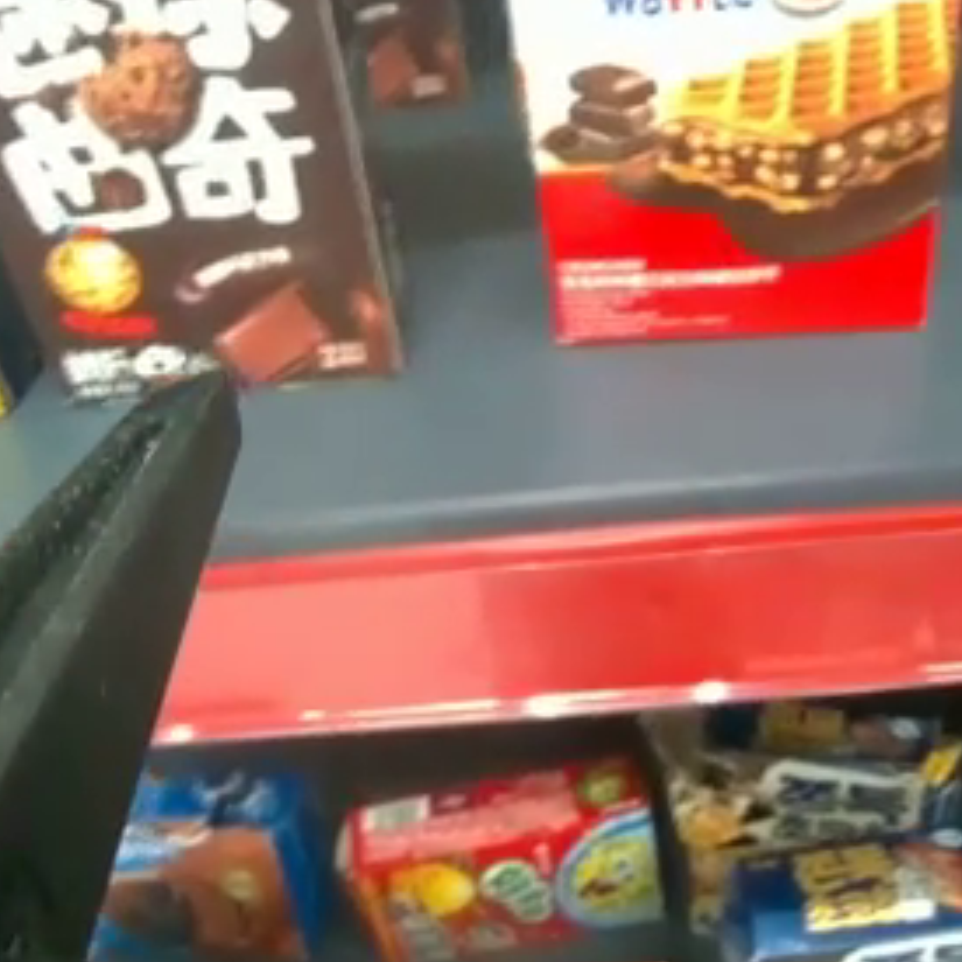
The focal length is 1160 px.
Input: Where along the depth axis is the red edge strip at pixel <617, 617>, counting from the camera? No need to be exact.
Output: Roughly 10 in.
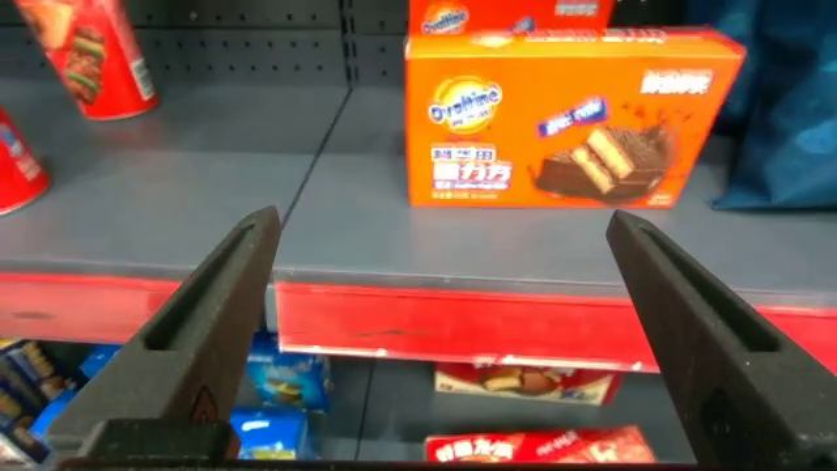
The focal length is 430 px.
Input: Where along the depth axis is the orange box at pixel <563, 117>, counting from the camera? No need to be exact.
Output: Roughly 10 in.
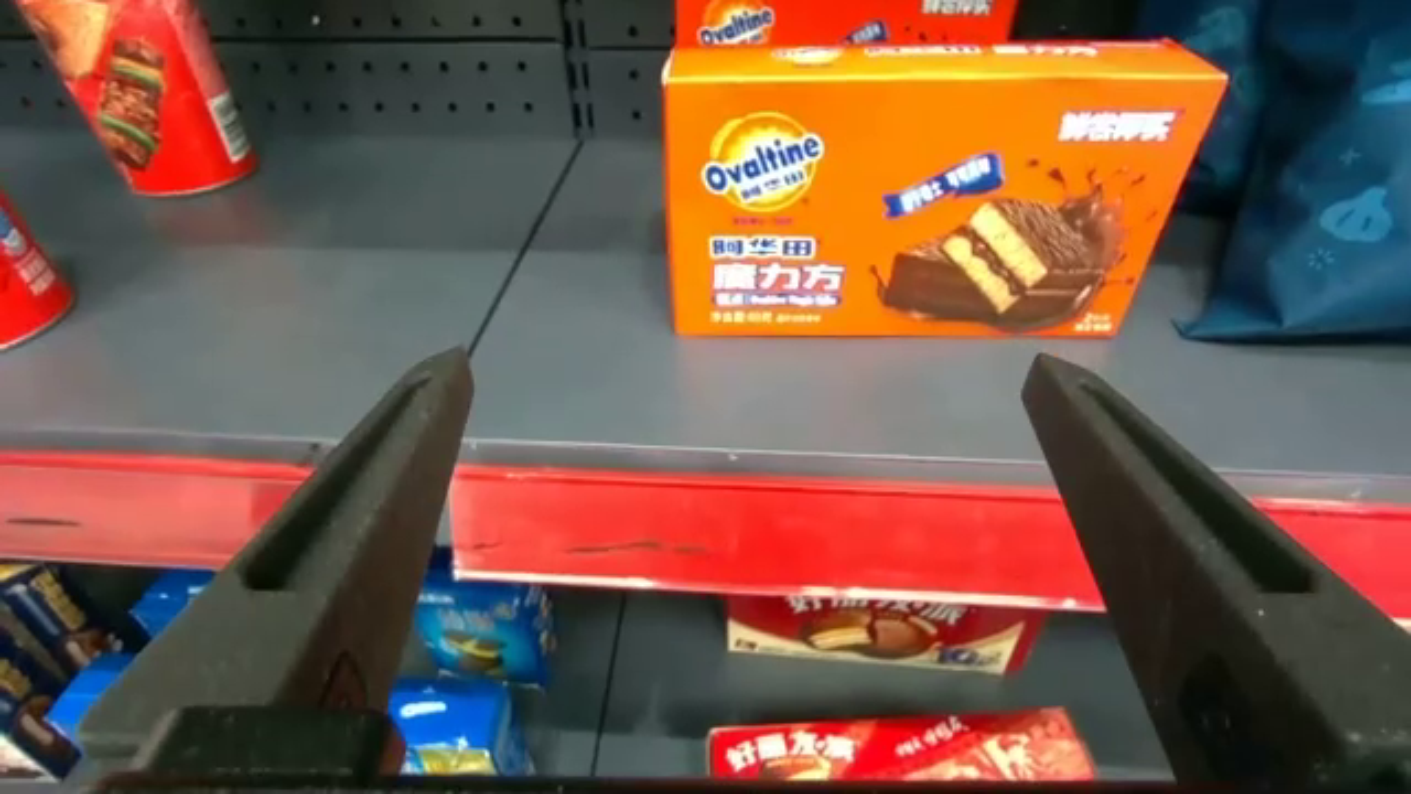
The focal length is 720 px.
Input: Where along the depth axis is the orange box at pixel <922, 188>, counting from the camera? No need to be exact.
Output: Roughly 10 in.
